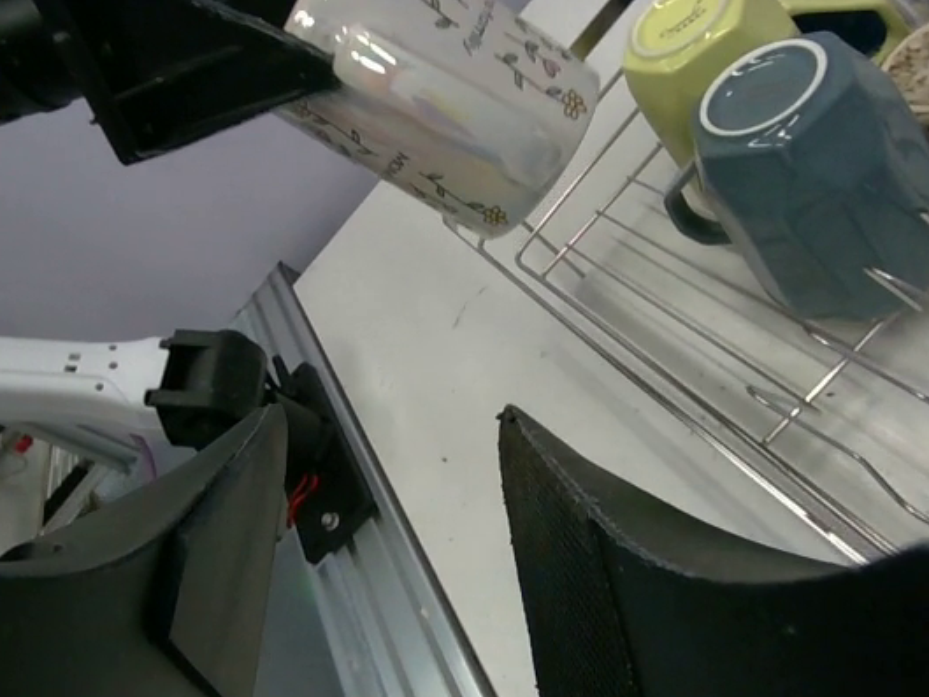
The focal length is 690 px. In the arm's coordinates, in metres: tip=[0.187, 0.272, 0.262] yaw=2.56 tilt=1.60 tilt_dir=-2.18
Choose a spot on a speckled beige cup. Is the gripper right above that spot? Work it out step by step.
Speckled beige cup: at (914, 65)
Where the gripper would land: (800, 661)
Error right in the image: about 0.151 m
Error up in the image: about 0.198 m
Image right, in the arm's axes = (cos(yaw), sin(yaw)) = (cos(2.56), sin(2.56)) = (-0.836, 0.549)
Image up, in the arm's axes = (-sin(yaw), cos(yaw)) = (-0.549, -0.836)
Move = error right * image right + error up * image up = 0.151 * (-0.836, 0.549) + 0.198 * (-0.549, -0.836) = (-0.235, -0.083) m
Target = tip + move = (0.187, 0.272) + (-0.235, -0.083) = (-0.048, 0.189) m
Length of the move = sqrt((-0.235)^2 + (-0.083)^2) = 0.249 m
Lined up (within 0.02 m)? 0.249 >= 0.02, so no
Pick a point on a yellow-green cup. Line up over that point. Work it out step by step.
Yellow-green cup: at (719, 16)
Where the gripper would land: (800, 661)
Error right in the image: about 0.098 m (measured parallel to the ground, though from here the point appears left of the landing spot)
Error up in the image: about 0.213 m
Image right, in the arm's axes = (cos(yaw), sin(yaw)) = (cos(2.56), sin(2.56)) = (-0.836, 0.549)
Image up, in the arm's axes = (-sin(yaw), cos(yaw)) = (-0.549, -0.836)
Move = error right * image right + error up * image up = 0.098 * (-0.836, 0.549) + 0.213 * (-0.549, -0.836) = (-0.199, -0.124) m
Target = tip + move = (0.187, 0.272) + (-0.199, -0.124) = (-0.012, 0.148) m
Length of the move = sqrt((-0.199)^2 + (-0.124)^2) = 0.234 m
Already lined up (within 0.02 m)? 0.234 >= 0.02, so no
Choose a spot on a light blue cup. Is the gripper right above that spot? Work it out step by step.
Light blue cup: at (820, 167)
Where the gripper would land: (800, 661)
Error right in the image: about 0.098 m
Error up in the image: about 0.121 m
Image right, in the arm's axes = (cos(yaw), sin(yaw)) = (cos(2.56), sin(2.56)) = (-0.836, 0.549)
Image up, in the arm's axes = (-sin(yaw), cos(yaw)) = (-0.549, -0.836)
Move = error right * image right + error up * image up = 0.098 * (-0.836, 0.549) + 0.121 * (-0.549, -0.836) = (-0.148, -0.047) m
Target = tip + move = (0.187, 0.272) + (-0.148, -0.047) = (0.039, 0.225) m
Length of the move = sqrt((-0.148)^2 + (-0.047)^2) = 0.155 m
Lined up (within 0.02 m)? 0.155 >= 0.02, so no
